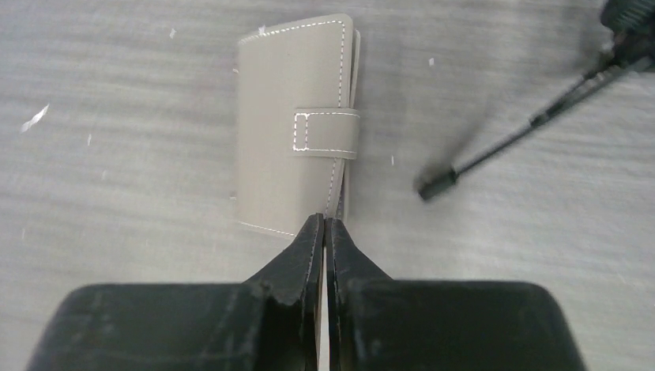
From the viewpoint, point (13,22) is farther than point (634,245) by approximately 4.2 cm.
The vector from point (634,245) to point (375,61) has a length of 17.3 cm.
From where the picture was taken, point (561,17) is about 17.7 cm away.
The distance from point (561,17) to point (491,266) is 13.9 cm.
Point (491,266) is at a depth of 19.3 cm.
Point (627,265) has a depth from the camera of 18.3 cm.
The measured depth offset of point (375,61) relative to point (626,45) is 5.9 cm.
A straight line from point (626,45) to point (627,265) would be 11.9 cm long.
